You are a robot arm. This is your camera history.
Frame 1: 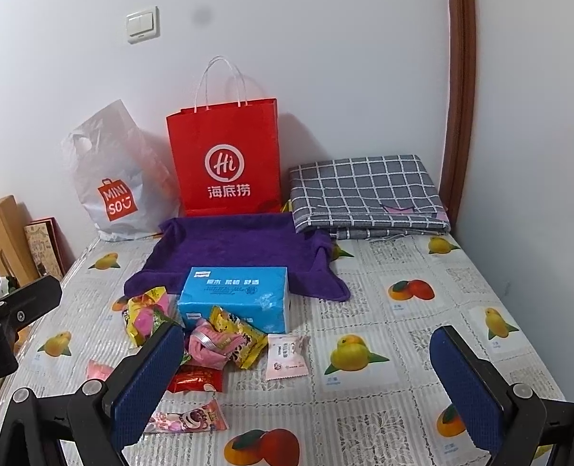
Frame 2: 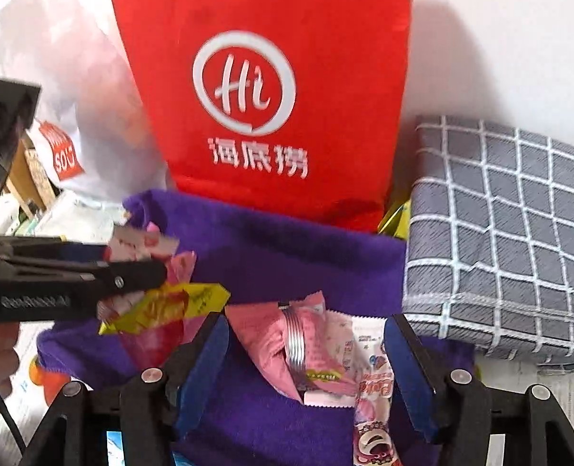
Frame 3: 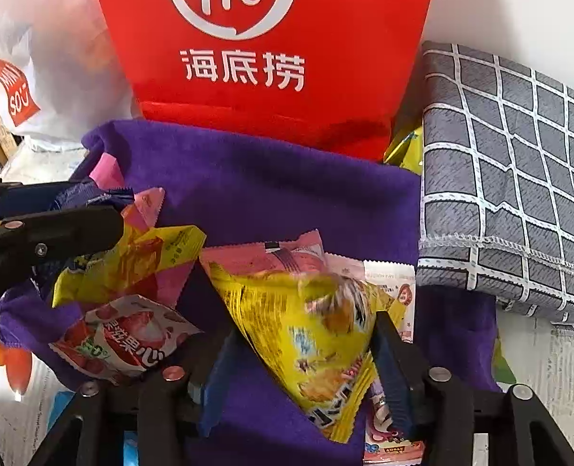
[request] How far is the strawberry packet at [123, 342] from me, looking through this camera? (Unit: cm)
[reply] 13.3 cm.
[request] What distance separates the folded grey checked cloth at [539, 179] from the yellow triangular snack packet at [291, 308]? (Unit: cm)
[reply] 21.7 cm.
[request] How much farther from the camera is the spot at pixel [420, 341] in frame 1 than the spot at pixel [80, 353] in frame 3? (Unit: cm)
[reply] 25.0 cm.
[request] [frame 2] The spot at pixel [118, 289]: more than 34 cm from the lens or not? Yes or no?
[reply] No.
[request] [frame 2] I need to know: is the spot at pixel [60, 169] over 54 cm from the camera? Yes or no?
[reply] No.
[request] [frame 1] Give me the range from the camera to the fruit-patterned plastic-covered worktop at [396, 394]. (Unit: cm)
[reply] 30.0 cm.
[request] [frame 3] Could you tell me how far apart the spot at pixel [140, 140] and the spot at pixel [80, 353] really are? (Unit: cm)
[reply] 18.8 cm.
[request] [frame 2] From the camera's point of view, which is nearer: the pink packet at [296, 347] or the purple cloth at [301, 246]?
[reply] The pink packet.
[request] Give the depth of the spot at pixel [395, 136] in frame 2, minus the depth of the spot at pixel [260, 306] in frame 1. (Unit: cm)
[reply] -19.6 cm.
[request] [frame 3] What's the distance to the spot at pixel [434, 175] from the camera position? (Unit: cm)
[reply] 16.9 cm.
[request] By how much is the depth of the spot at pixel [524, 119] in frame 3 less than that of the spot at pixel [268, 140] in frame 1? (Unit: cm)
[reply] 39.7 cm.
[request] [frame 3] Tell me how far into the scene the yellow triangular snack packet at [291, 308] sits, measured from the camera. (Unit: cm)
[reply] 8.7 cm.
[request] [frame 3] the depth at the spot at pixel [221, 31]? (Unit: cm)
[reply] 15.2 cm.
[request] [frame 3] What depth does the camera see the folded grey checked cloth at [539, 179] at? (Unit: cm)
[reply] 16.2 cm.
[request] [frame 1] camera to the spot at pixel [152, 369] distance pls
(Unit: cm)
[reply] 8.2 cm.
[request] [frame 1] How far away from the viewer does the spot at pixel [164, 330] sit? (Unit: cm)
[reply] 9.8 cm.
